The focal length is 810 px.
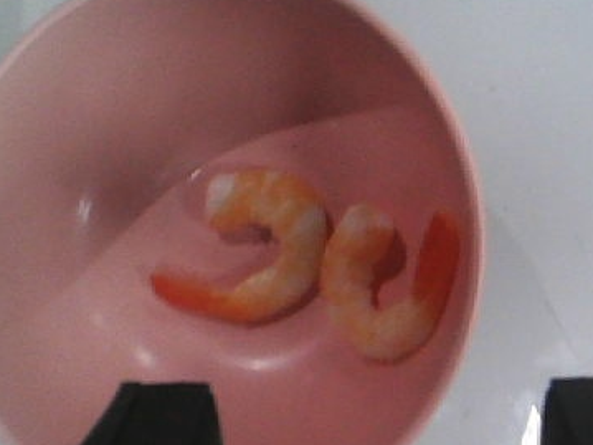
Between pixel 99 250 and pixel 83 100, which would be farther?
pixel 99 250

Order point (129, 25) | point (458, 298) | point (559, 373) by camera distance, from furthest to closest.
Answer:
point (559, 373)
point (129, 25)
point (458, 298)

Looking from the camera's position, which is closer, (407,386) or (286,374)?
(407,386)

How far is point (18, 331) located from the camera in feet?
0.730

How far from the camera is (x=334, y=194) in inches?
9.38

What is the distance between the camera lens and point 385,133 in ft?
0.721

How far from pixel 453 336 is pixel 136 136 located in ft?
0.363

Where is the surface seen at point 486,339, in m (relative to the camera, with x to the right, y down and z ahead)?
(0.058, 0.036, 0.244)

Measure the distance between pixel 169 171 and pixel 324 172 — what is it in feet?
0.155

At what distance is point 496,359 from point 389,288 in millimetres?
45

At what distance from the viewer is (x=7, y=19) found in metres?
0.274

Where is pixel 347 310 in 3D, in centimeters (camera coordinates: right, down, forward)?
(1.5, 2.5, 23.2)

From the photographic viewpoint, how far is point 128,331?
247 millimetres

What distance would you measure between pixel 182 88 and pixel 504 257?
107 mm

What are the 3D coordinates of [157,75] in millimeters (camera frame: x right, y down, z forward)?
(-38, -40, 228)

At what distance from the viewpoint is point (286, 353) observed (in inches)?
9.69

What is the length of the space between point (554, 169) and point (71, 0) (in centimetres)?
14.2

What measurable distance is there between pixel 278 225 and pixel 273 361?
1.63 inches

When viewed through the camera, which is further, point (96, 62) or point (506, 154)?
point (506, 154)

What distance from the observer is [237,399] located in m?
0.243

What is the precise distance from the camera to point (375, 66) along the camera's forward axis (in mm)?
204

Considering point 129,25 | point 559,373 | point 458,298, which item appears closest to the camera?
point 458,298

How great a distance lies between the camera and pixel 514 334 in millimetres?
242
